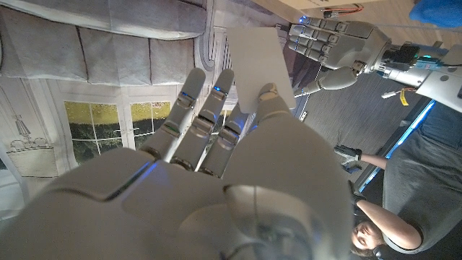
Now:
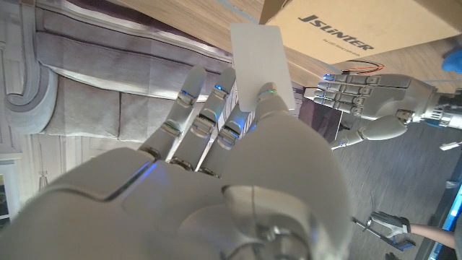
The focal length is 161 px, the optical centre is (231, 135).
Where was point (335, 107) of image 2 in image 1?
[306, 54]
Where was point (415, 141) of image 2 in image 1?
[388, 84]
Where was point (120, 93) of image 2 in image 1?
[76, 27]
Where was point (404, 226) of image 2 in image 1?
[356, 155]
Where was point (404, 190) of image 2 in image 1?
[366, 127]
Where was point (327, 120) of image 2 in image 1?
[309, 61]
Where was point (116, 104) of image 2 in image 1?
[76, 41]
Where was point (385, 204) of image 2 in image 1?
[348, 139]
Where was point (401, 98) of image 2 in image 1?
[360, 49]
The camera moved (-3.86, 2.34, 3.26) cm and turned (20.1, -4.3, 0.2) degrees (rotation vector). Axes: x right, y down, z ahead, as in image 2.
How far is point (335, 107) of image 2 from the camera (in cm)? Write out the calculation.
Match in image 1: (306, 54)
Lens distortion: small, but non-square pixels can throw off triangulation
Depth by eye ≈ 41.4 cm
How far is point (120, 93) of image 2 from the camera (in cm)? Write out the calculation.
Match in image 1: (76, 27)
Lens distortion: small, but non-square pixels can throw off triangulation
Depth by eye ≈ 51.9 cm
